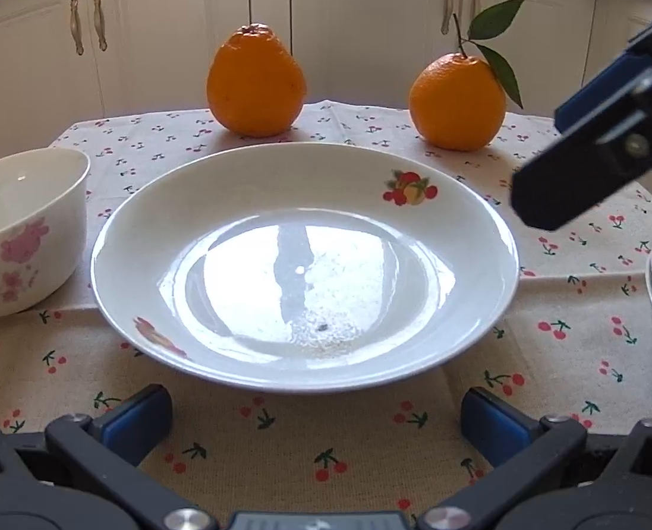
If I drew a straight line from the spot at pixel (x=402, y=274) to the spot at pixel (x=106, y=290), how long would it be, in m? About 0.129 metres
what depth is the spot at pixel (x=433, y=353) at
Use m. About 0.132 metres
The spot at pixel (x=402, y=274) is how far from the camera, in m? About 0.205 metres
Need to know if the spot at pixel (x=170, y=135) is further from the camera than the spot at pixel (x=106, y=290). Yes
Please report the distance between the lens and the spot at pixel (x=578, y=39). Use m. About 0.881 metres
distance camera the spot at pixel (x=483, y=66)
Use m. About 0.305 metres
